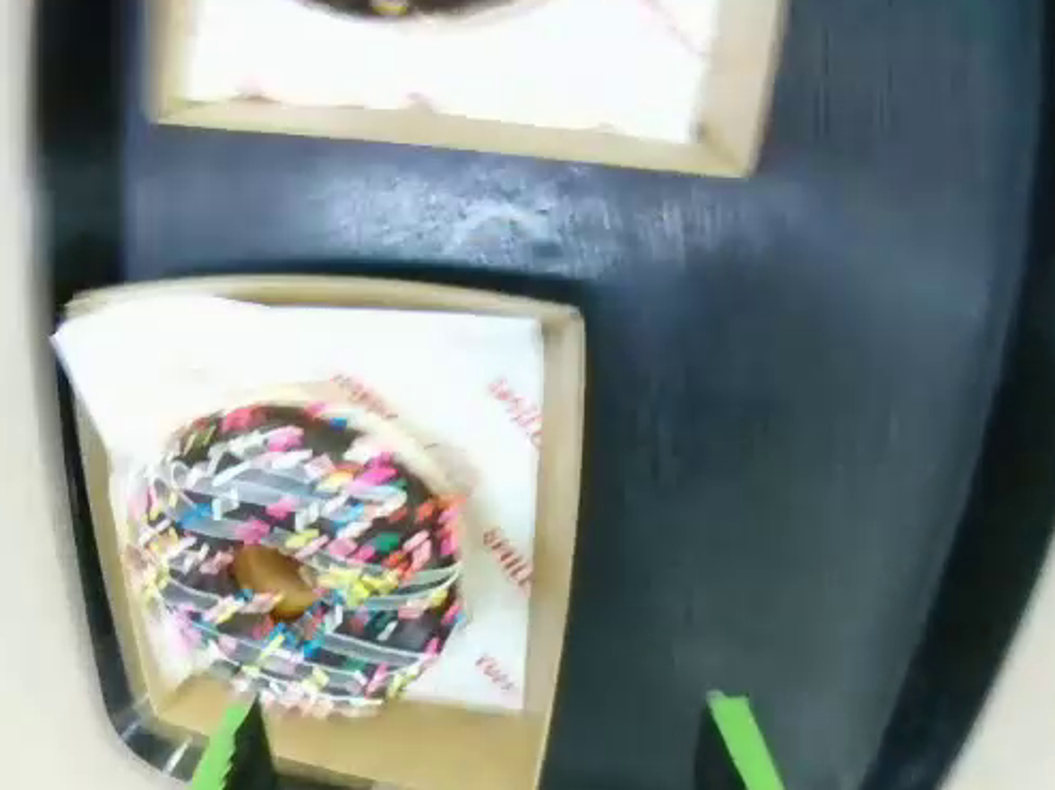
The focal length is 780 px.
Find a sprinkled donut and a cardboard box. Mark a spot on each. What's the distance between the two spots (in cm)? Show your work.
Sprinkled donut: pixel (287, 544), depth ≈ 19.1 cm
Cardboard box: pixel (431, 748), depth ≈ 22.6 cm
Offset across the image ≈ 7.2 cm
Depth offset = 22.6 - 19.1 = 3.5 cm
Distance = sqrt(offset across the image^2 + depth offset^2) = sqrt(7.2^2 + 3.5^2) = 8.0 cm
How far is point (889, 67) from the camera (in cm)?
14.9
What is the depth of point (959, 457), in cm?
18.5
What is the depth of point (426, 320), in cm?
17.3
